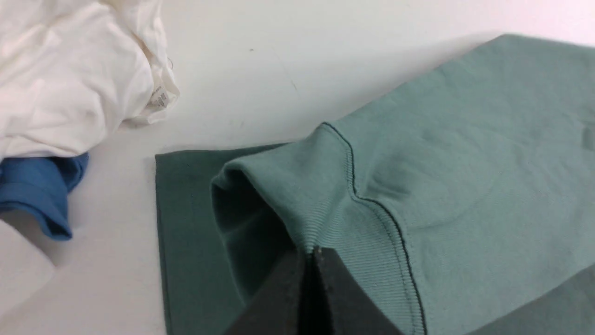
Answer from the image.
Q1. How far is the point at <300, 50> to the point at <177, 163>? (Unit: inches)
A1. About 5.9 in.

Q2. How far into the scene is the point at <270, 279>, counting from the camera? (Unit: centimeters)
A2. About 9.5 cm.

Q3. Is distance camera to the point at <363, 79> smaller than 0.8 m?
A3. Yep.

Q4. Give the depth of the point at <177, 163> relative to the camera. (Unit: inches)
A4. About 11.7 in.

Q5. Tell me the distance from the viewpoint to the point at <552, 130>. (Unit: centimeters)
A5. About 32.7 cm.

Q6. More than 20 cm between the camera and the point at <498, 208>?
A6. Yep.

